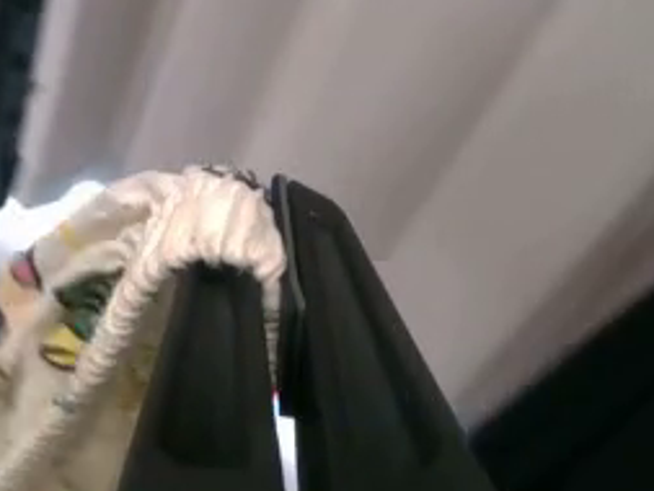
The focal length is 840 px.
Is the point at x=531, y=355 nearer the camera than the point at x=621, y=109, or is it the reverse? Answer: point at x=621, y=109
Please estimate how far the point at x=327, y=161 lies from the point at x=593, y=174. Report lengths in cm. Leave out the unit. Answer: 29
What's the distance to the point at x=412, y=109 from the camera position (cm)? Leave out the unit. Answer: 94
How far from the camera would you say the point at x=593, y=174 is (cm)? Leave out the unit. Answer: 90
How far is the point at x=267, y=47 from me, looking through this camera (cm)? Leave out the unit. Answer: 99
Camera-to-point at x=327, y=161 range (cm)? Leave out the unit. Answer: 102
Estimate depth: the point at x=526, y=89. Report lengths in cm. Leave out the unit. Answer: 88
